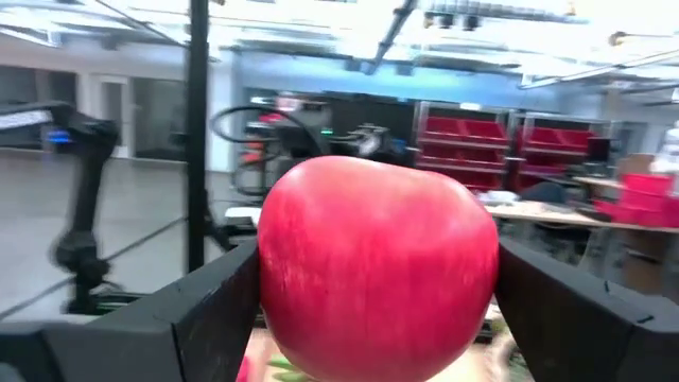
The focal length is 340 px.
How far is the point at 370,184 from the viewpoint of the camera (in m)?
0.088

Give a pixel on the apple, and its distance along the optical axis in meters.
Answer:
(378, 264), 0.079 meters

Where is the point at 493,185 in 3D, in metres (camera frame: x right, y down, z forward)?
(1.877, -0.097, 4.198)

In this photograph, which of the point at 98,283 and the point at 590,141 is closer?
the point at 98,283

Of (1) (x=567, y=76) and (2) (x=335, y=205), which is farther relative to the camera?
(1) (x=567, y=76)

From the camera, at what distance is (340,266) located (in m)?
0.080

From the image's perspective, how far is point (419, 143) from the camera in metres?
4.132

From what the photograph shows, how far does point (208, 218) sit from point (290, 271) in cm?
65.2

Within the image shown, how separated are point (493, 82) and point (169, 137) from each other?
4.607 metres

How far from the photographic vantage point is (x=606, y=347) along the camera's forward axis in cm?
6.3

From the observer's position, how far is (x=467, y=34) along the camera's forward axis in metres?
4.339

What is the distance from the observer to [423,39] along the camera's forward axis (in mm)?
4428

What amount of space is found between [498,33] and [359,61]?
1.837 metres

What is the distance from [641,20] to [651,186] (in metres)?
2.464

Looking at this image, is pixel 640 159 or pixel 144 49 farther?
pixel 144 49

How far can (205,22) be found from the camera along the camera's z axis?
61.2 centimetres

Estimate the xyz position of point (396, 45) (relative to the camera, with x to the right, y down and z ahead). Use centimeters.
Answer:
(75.6, -202.4, 467.7)

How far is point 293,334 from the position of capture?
3.39 inches
